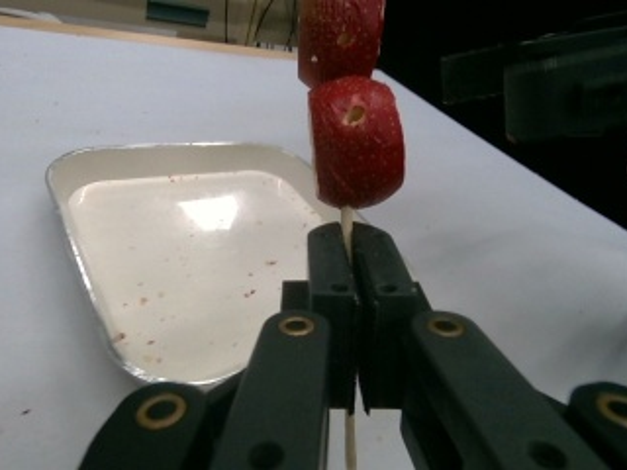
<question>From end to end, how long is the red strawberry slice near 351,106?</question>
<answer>0.029 metres</answer>
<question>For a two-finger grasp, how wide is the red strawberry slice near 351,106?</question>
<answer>0.019 metres</answer>
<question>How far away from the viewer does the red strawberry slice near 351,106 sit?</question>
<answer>0.089 metres</answer>
